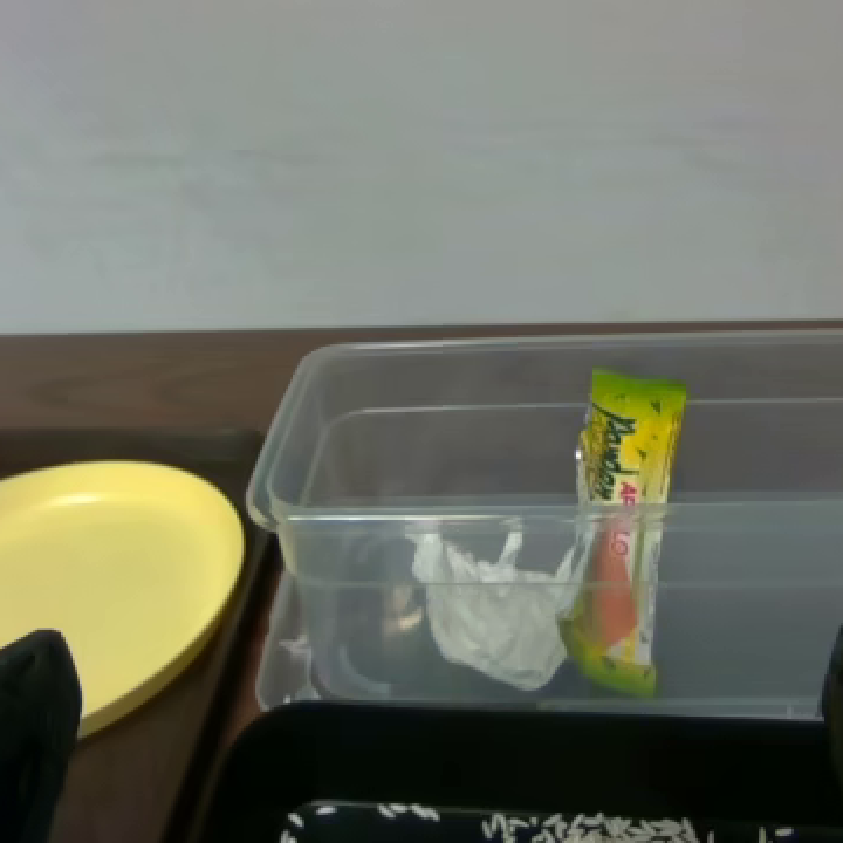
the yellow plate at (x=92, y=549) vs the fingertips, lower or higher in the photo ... higher
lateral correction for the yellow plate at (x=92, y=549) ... left
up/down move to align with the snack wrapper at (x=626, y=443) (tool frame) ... 3.1 inches down
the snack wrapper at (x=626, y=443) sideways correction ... 3.2 inches right
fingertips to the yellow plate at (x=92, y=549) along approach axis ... 9.7 inches
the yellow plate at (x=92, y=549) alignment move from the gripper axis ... 6.9 inches left, then 5.8 inches down
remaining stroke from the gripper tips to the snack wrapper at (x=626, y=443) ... 9.0 inches
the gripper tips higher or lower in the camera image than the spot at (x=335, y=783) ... higher
